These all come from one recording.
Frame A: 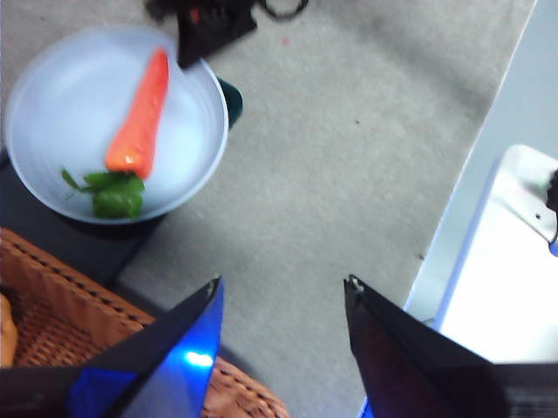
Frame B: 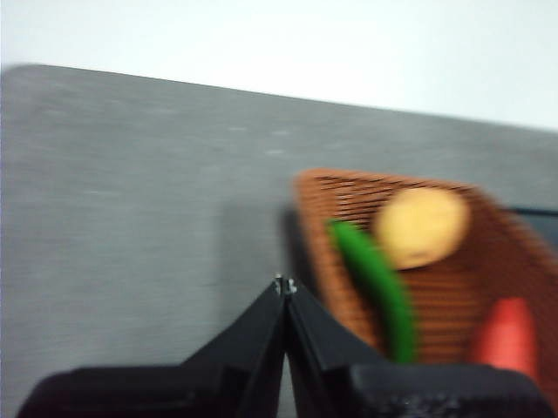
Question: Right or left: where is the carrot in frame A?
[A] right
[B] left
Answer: B

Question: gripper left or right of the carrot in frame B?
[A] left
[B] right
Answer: A

